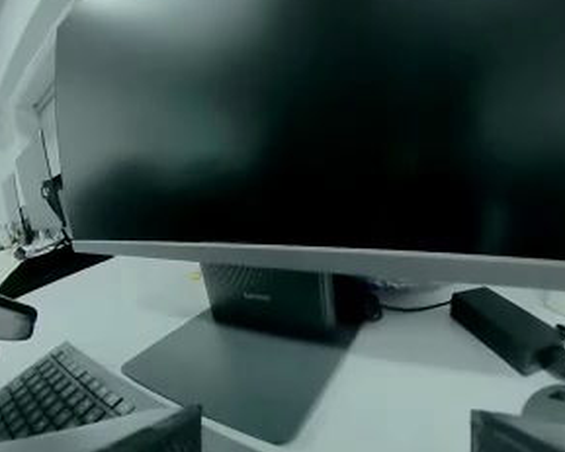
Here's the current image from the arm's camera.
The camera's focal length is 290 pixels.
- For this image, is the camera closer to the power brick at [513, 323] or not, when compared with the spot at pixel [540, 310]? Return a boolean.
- True
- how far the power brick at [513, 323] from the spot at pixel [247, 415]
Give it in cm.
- 25.6 cm
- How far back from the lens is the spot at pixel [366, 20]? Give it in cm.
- 14.6 cm
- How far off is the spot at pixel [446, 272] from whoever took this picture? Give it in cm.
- 14.4 cm
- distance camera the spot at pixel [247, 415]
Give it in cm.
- 20.0 cm
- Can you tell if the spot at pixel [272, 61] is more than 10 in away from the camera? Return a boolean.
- False
